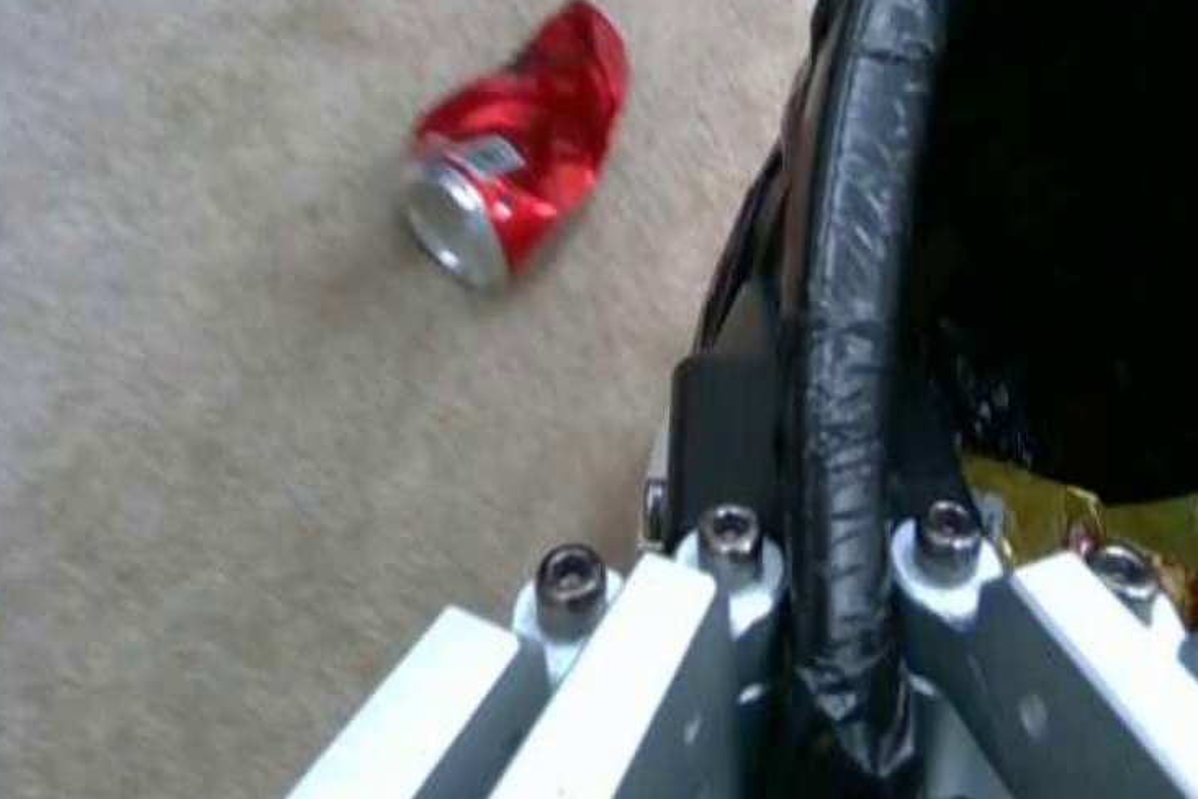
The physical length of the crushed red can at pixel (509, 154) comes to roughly 12.7 centimeters.
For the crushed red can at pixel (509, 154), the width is 7.4 centimeters.
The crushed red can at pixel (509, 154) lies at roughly 34.6 centimeters from the camera.
